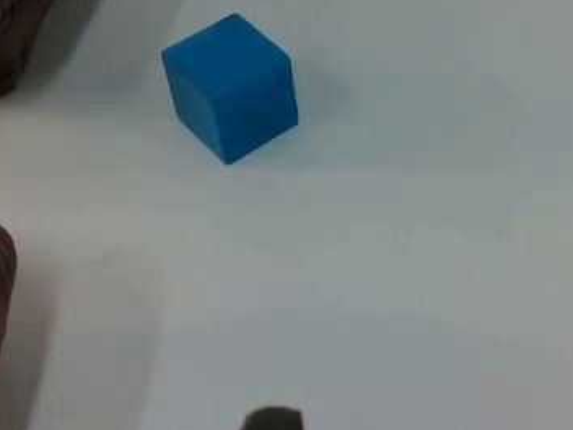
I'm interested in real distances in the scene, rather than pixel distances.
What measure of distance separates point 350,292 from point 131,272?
10.9cm

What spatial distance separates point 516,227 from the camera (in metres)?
0.483

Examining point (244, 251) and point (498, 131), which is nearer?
point (244, 251)

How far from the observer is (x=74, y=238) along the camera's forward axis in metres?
0.508

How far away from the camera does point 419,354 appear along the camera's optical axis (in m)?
0.443

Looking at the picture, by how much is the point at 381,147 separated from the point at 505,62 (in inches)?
3.75

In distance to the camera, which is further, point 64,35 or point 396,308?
point 64,35

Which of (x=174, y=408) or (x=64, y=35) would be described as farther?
(x=64, y=35)

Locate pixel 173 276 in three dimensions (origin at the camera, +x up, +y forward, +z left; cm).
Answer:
(-3.0, 48.6, 5.5)

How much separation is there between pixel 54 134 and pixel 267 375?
20.2 centimetres

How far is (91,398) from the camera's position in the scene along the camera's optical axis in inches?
17.61

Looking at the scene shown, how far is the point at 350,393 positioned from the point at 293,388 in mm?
25

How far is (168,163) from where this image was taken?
1.754ft

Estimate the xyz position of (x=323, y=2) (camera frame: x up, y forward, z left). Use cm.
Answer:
(13.1, 61.0, -2.3)

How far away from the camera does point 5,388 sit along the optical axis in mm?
456

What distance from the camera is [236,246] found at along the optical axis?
49.3 centimetres

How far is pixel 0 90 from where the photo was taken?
22.48 inches
